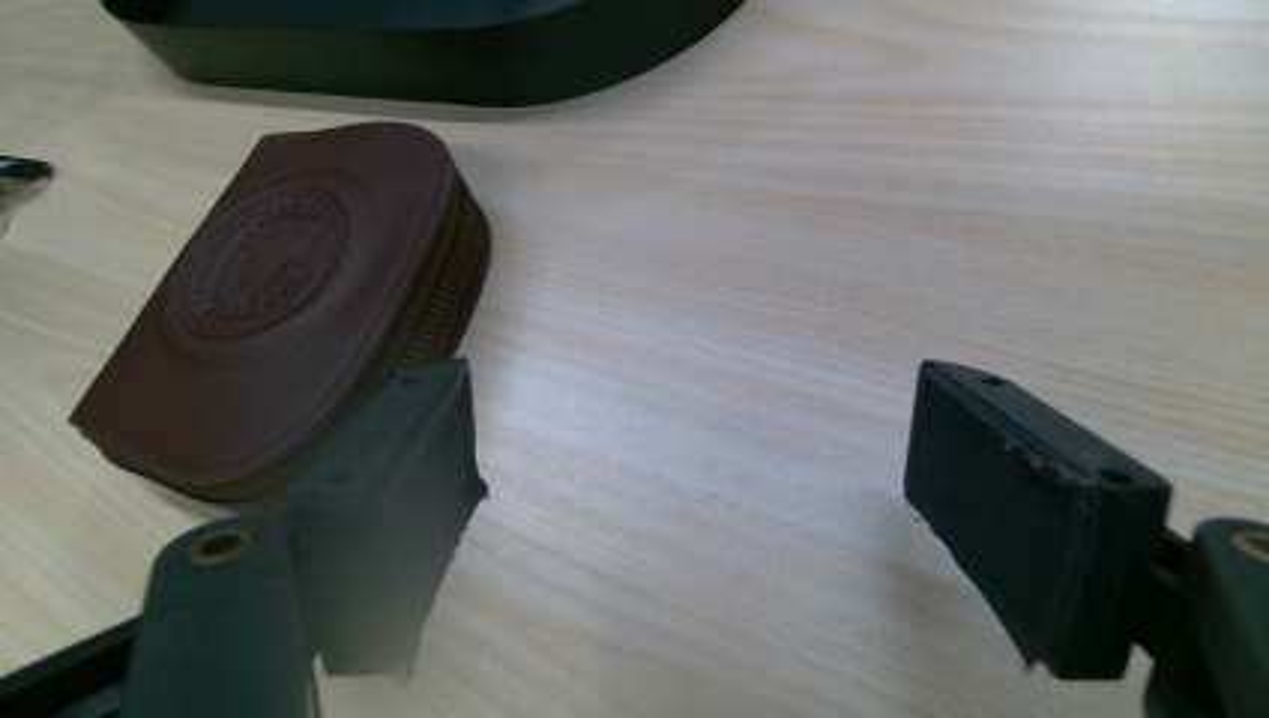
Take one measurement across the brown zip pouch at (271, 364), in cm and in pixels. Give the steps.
Actual size ≈ 10.4 cm
Opposite edges: (181, 491), (433, 138)
Size in the image = √((433 - 181)² + (491 - 138)²) = 434 px
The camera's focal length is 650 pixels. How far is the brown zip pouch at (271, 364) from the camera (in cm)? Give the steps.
Depth = focal length · actual size / size in the image = 650 · 10.4 / 434 = 15.6 cm
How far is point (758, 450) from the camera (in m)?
0.139
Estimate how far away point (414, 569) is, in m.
0.076
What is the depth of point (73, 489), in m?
0.183
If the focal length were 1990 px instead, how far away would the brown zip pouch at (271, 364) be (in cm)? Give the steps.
Depth = focal length · actual size / size in the image = 1990 · 10.4 / 434 = 47.7 cm
